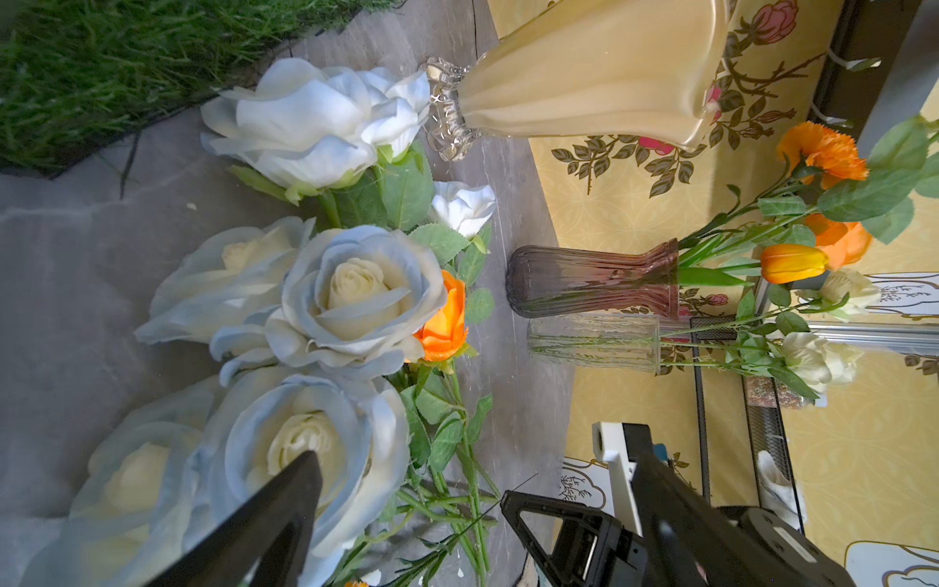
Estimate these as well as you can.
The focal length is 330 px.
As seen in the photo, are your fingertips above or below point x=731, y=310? below
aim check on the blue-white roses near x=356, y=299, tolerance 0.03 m no
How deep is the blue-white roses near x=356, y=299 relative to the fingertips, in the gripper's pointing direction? 0.068 m
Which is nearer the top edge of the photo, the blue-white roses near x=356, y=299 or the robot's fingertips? the blue-white roses near x=356, y=299
